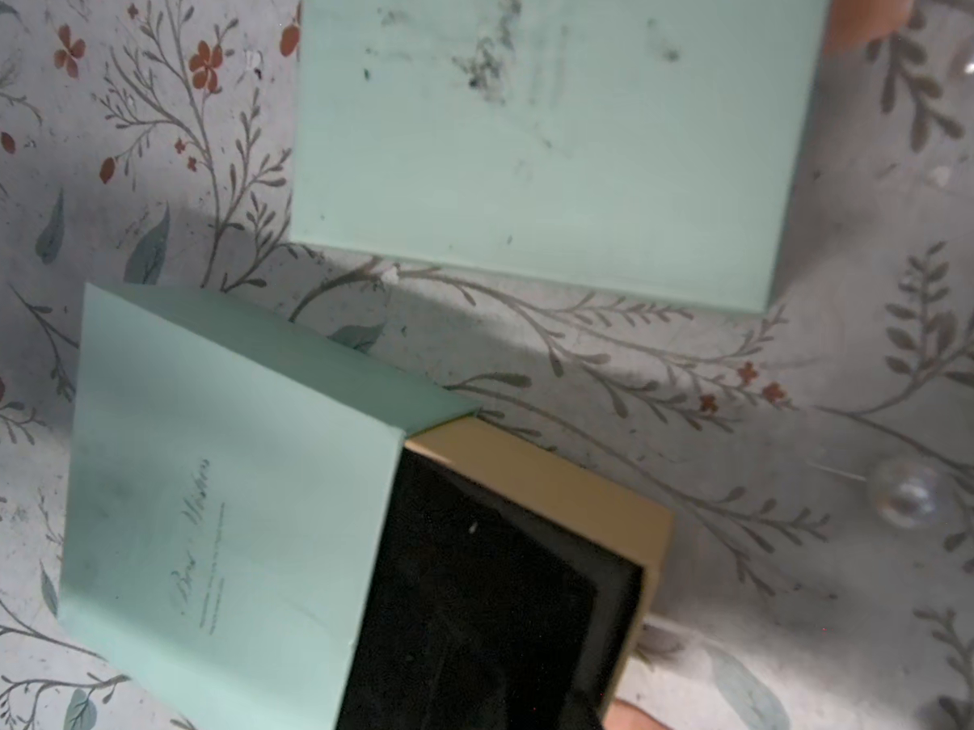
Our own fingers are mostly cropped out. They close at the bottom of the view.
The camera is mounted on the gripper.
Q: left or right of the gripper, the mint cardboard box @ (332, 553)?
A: left
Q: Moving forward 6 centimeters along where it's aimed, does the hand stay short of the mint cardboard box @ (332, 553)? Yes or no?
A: no
